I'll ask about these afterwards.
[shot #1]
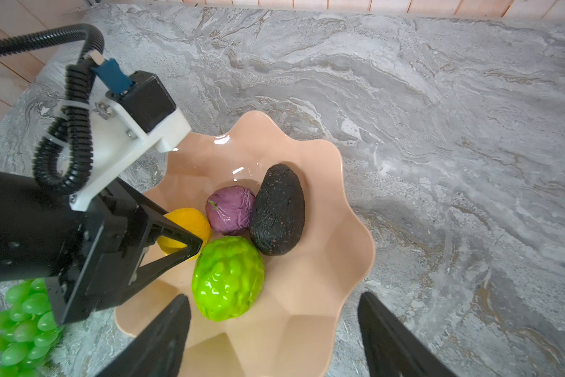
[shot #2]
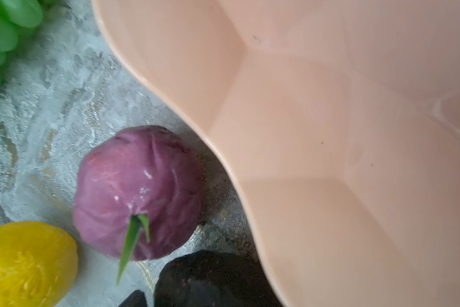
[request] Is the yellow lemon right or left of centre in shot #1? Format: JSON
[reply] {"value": "left"}
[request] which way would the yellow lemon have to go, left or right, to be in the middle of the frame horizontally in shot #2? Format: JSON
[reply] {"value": "right"}
